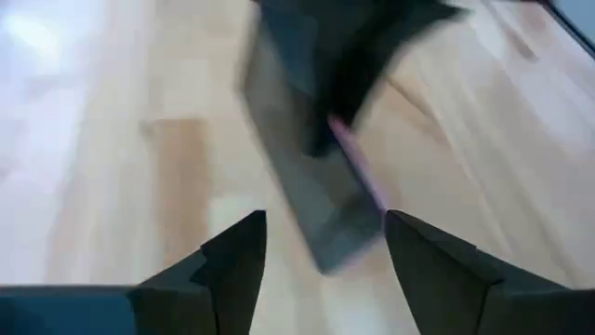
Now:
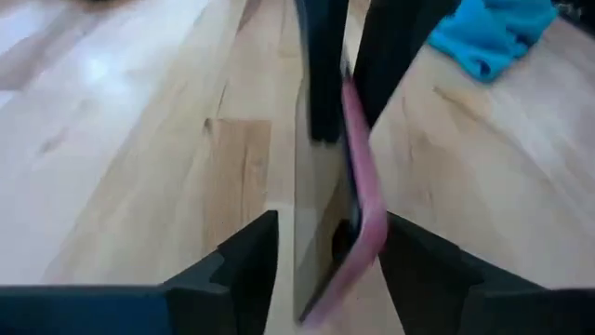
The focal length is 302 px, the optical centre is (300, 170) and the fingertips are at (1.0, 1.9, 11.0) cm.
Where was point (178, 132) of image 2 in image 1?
[117, 140]
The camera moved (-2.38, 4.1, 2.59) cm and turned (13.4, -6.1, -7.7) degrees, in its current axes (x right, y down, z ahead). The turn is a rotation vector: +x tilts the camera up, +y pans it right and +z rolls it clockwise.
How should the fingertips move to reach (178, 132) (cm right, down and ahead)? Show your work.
Same point in image 1: (117, 140)
Lens distortion: small
Corrected for the turn = (117, 140) rotated by (-13.4, 6.1, 7.7) degrees = (160, 190)
Parallax in y = 190 − 132 = 58 px
Pixels from centre = 190 − 170 = 20 px
Depth = (focal length × move down − pixels from centre × move ahead) ÷ parallax = (302 × 4.1 − 20 × 2.59) ÷ 58 = (1238.2 − 51.8) ÷ 58 = 1186.4 ÷ 58 = 20.5 cm
Right of the camera = (x − centre x) × depth ÷ focal length = (178 − 300) × 20.5 ÷ 302 = -8.3 cm
Down from the camera = (y − centre y) × depth ÷ focal length = (132 − 170) × 20.5 ÷ 302 = -2.6 cm
From the fingertips = (right, down, depth) − fingertips = (-8.3, -2.6, 20.5) − (1.0, 1.9, 11.0) = (-9.3, -4.5, 9.5) cm
Between the fingers? no
